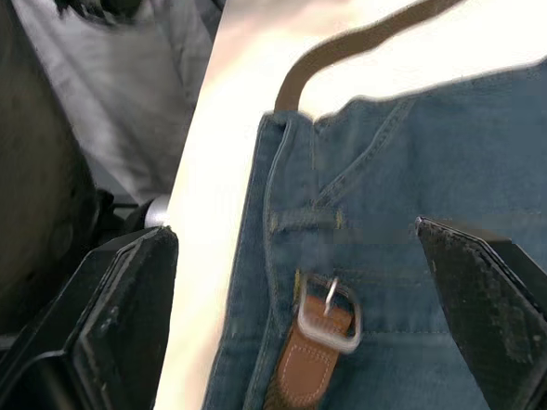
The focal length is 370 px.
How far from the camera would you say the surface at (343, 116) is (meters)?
The range from the camera to the surface at (343, 116) is 0.316 m.

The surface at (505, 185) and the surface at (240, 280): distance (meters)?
The distance separating the surface at (505, 185) and the surface at (240, 280) is roughly 0.214 m.

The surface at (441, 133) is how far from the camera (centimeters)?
The distance between the lens and the surface at (441, 133) is 31.1 cm.

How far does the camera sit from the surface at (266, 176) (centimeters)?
The depth of the surface at (266, 176) is 27.1 cm.

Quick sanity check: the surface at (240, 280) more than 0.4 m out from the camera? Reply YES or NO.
NO

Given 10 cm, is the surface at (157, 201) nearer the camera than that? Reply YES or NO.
NO

